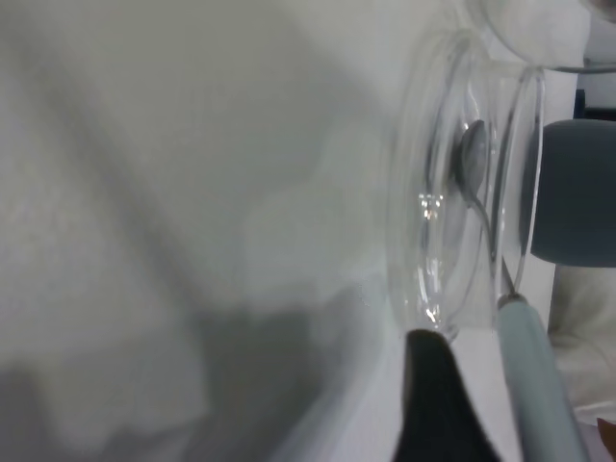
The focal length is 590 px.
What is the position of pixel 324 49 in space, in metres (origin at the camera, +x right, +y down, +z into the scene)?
(0.002, -0.036, 0.114)

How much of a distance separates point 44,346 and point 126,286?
0.01 m

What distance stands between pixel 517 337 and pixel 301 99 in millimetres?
66

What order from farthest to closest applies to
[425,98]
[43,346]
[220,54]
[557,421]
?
[425,98] > [557,421] > [220,54] > [43,346]

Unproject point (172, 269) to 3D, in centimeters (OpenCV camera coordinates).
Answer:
(-1.9, 0.4, 8.1)

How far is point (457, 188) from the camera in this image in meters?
0.21

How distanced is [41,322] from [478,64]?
0.20 meters

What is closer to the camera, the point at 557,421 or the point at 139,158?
the point at 139,158

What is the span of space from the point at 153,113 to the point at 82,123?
1.1cm

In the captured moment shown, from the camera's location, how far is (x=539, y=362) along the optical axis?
0.12 metres

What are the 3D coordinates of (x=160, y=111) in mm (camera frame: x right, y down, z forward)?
(-19, -16, 75)

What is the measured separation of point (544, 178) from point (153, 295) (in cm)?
33.2

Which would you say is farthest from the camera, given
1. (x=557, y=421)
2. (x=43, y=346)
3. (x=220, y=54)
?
(x=557, y=421)

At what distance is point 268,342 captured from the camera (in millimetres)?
108

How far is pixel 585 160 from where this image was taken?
1.168 feet

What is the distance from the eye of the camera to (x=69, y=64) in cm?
6.2

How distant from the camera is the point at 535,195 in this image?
367 millimetres

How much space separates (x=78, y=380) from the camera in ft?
0.22

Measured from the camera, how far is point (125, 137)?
70 millimetres

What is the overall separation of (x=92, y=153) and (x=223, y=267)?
3.1 cm

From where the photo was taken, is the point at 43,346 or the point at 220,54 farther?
the point at 220,54

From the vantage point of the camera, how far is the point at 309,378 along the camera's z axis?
126mm

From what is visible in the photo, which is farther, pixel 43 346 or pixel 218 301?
pixel 218 301
